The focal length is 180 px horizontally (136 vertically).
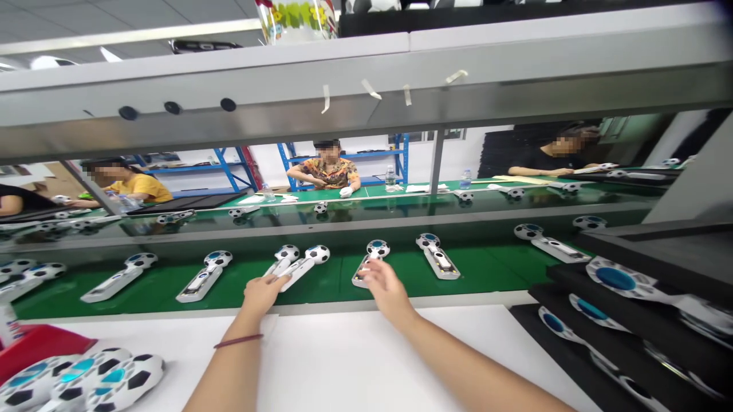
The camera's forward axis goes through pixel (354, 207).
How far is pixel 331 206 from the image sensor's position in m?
1.58

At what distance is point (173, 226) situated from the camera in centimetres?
103.8

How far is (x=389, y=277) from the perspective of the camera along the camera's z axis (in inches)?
12.11

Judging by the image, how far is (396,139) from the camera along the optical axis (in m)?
3.32

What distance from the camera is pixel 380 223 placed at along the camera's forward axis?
35.21 inches

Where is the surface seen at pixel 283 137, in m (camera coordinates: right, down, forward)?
(-0.661, -0.861, 1.676)

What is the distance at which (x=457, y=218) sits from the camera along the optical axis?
0.77 m

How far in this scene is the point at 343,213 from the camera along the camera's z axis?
171.0cm

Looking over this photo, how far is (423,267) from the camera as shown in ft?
1.54

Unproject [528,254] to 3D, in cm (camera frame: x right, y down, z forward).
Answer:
(48.2, 17.6, 49.7)

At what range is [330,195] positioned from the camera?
1.34m
